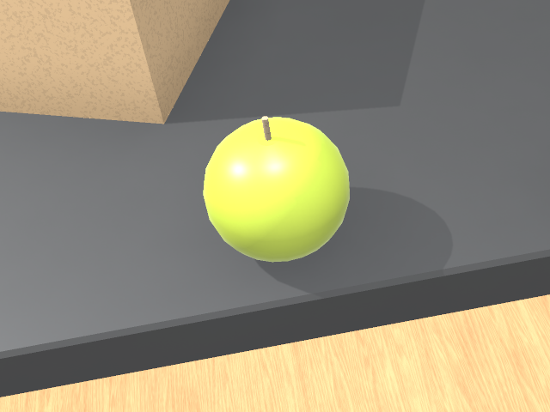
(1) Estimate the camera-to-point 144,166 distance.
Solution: Approximately 400 mm
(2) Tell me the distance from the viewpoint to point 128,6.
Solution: Approximately 373 mm
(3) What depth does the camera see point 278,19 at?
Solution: Approximately 478 mm
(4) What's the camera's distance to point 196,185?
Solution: Approximately 386 mm
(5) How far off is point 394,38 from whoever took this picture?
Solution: Approximately 451 mm
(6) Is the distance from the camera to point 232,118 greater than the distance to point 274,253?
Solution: Yes
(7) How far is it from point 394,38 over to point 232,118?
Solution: Approximately 105 mm
